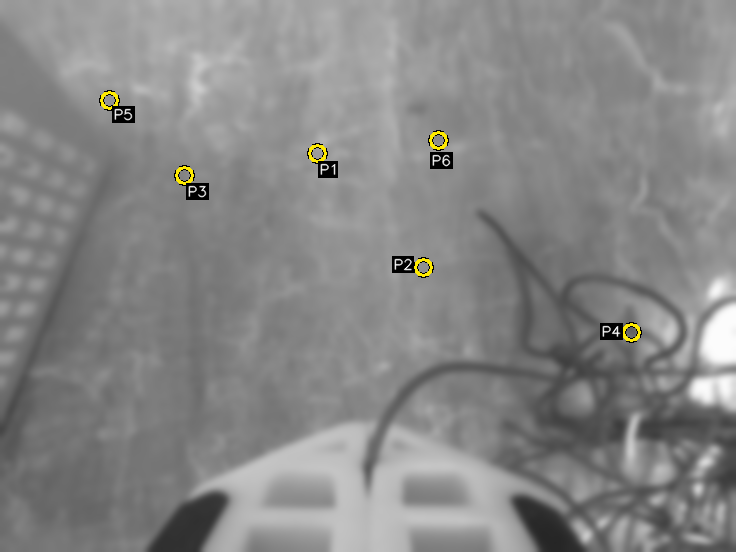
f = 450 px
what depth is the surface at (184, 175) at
approx. 19.9 cm
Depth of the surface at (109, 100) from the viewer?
approx. 21.3 cm
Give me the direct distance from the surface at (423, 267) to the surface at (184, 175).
approx. 11.3 cm
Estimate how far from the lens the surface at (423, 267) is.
approx. 17.2 cm
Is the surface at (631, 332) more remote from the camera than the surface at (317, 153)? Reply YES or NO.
NO
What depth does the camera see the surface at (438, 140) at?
approx. 17.9 cm
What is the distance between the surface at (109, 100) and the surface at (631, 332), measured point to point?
approx. 24.4 cm
